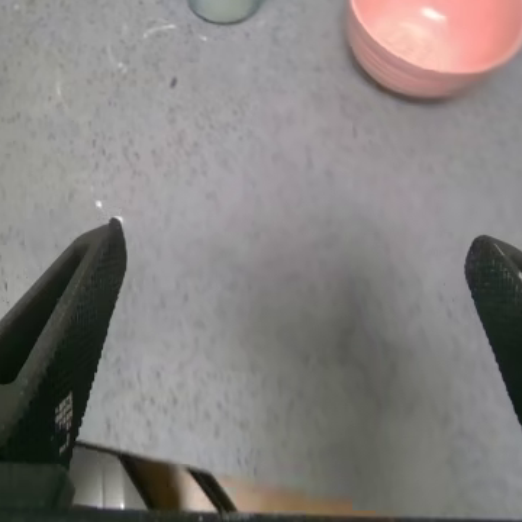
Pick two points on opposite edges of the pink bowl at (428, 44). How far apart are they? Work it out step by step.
Physical span: about 12.8 cm
Edge pixels: (351, 48), (519, 48)
Span in pixels = 519 - 351 = 168 px
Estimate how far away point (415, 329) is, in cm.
35.9
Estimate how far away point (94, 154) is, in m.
0.386
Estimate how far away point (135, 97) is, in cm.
40.5
